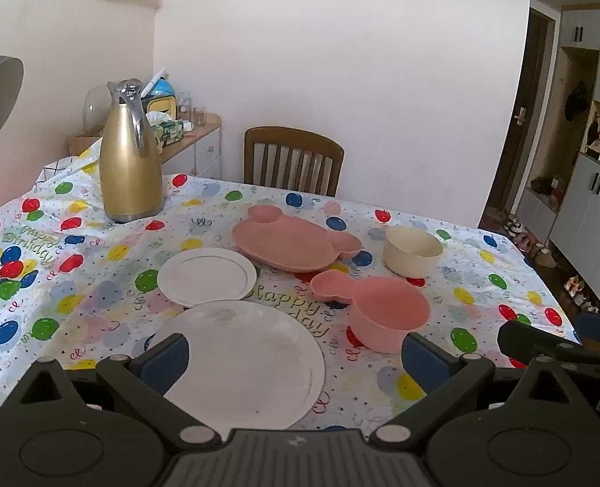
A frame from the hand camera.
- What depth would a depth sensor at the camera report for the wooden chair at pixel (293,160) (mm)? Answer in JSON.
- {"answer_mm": 1455}
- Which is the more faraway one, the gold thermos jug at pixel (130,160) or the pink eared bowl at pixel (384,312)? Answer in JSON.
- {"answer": "gold thermos jug"}
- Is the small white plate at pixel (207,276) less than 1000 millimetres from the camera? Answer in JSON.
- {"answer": true}
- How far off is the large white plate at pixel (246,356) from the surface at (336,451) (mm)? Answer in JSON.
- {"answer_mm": 355}
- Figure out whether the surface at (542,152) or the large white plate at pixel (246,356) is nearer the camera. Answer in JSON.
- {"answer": "large white plate at pixel (246,356)"}
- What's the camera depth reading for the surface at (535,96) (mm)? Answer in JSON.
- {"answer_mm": 2414}
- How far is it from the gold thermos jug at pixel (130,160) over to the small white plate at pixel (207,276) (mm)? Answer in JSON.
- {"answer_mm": 290}
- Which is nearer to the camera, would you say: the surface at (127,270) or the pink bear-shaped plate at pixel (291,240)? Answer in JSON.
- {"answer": "surface at (127,270)"}
